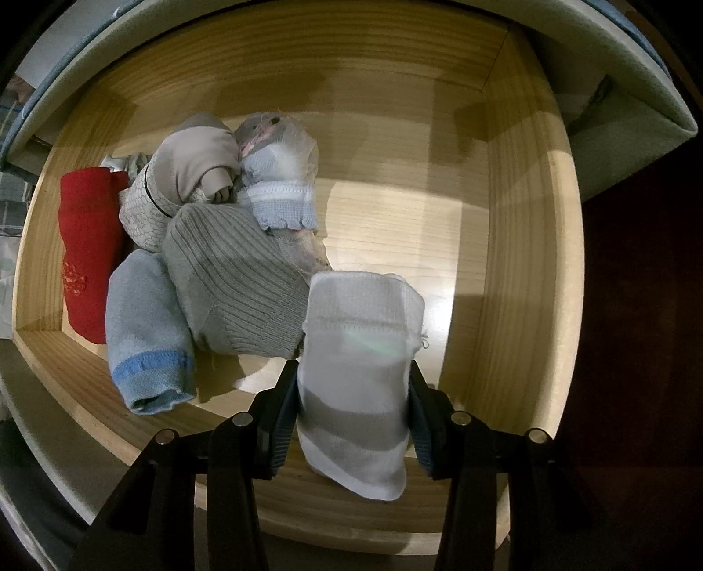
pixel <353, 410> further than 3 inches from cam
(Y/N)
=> Y
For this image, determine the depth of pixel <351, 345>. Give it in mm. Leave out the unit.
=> 104
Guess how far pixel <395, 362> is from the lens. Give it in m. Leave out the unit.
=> 0.103
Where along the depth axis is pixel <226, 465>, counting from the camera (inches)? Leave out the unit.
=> 2.1
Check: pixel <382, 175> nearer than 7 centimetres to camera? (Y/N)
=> N
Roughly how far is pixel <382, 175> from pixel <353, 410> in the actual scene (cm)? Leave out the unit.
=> 12.8
